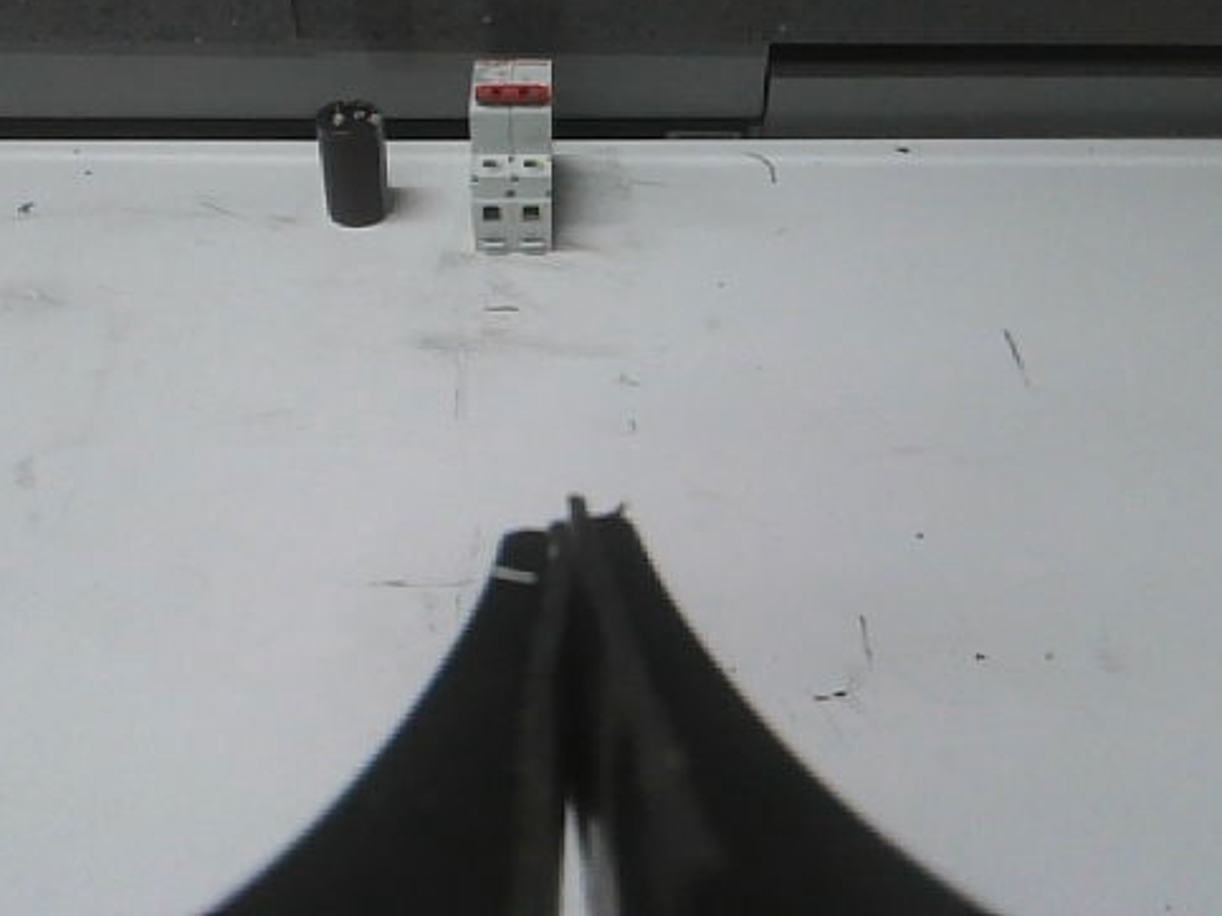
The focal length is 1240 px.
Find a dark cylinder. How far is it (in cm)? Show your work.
Pixel: (347, 125)
Opposite edges: (347, 101), (358, 227)
Size in pixels = √((358 - 347)² + (227 - 101)²) = 126 px
Physical size ≈ 5.8 cm
Depth = focal length · physical size / size in pixels = 1240 · 5.8 / 126 = 57.1 cm
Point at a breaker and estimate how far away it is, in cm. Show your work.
Pixel: (512, 92)
Opposite edges: (511, 59), (511, 251)
Size in pixels = 251 - 59 = 192 px
Physical size ≈ 8.4 cm
Depth = focal length · physical size / size in pixels = 1240 · 8.4 / 192 = 54.2 cm
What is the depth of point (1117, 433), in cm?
46.5
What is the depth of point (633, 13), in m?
0.580
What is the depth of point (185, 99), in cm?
62.2
